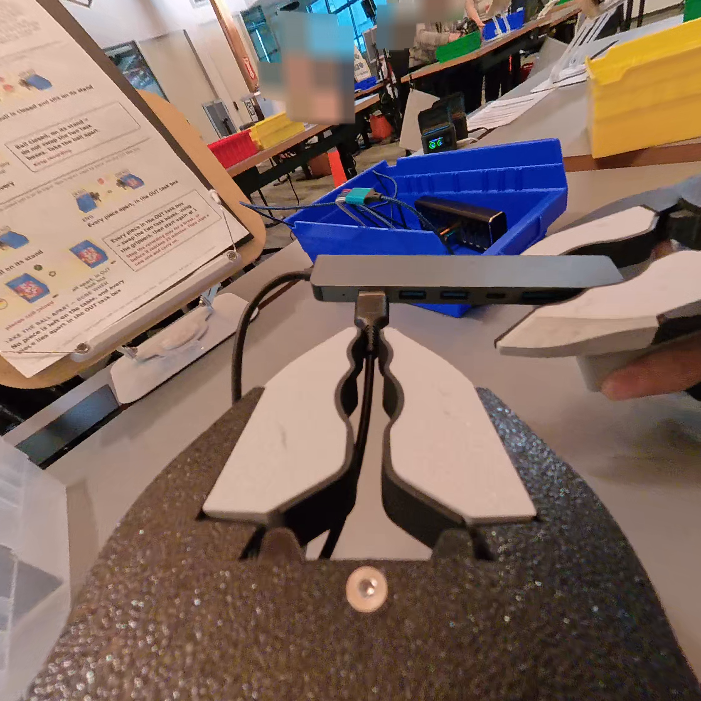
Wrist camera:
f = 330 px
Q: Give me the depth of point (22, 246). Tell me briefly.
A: The z-distance from the camera to point (22, 246) is 14.4 inches.
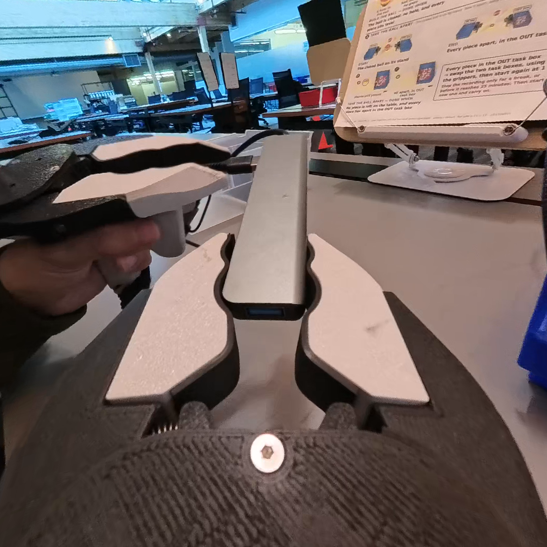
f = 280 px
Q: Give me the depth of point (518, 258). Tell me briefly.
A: The z-distance from the camera to point (518, 258) is 11.7 inches.
